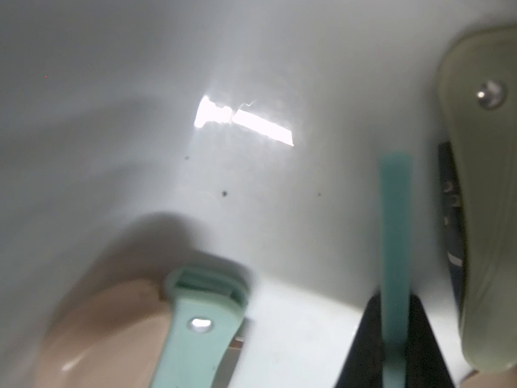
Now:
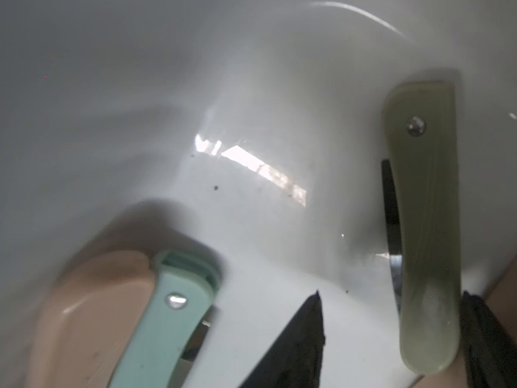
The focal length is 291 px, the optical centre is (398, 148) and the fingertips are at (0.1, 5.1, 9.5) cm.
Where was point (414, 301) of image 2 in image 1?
[480, 303]
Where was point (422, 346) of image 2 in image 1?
[487, 345]
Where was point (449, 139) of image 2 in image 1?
out of view
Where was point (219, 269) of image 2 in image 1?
[245, 282]
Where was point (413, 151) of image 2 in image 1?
[486, 130]
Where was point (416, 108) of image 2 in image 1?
[492, 69]
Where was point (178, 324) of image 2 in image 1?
[207, 347]
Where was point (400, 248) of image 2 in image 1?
[463, 246]
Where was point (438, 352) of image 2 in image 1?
[506, 350]
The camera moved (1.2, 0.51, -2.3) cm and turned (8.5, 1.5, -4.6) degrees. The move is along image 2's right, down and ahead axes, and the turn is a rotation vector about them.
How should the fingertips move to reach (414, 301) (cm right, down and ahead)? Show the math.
Same point in image 1: (480, 303)
Lens distortion: small
Corrected for the turn = (480, 303) rotated by (-8.5, -1.5, 4.6) degrees = (464, 369)
Disparity in y = 369 - 301 = 68 px
Pixels from centre = 369 - 148 = 221 px
Depth = (focal length * move down - pixels from centre * move ahead) / disparity = (291 * 0.51 - 221 * (-2.3)) / 68 = (148.41 - (-508.3)) / 68 = 656.71 / 68 = 9.7 cm
Right of the camera: about 0.5 cm
Down from the camera: about 4.8 cm
From the fingertips = (right, down, depth) - fingertips = (0.5, 4.8, 9.7) - (0.1, 5.1, 9.5) = (0.4, -0.3, 0.2) cm
Would closing now pinch that exact spot? yes
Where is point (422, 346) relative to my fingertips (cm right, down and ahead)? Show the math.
Same point in image 1: (487, 345)
Lens distortion: small
Corrected for the turn = (487, 345) rotated by (-8.5, -1.5, 4.6) degrees = (470, 421)
Disparity in y = 421 - 346 = 75 px
Pixels from centre = 421 - 148 = 273 px
Depth = (focal length * move down - pixels from centre * move ahead) / disparity = (291 * 0.51 - 273 * (-2.3)) / 75 = (148.41 - (-627.9)) / 75 = 776.31 / 75 = 10.4 cm
Right of the camera: about 0.8 cm
Down from the camera: about 6.7 cm
From the fingertips = (right, down, depth) - fingertips = (0.8, 6.7, 10.4) - (0.1, 5.1, 9.5) = (0.7, 1.6, 0.9) cm
Would closing now pinch that exact spot? maybe
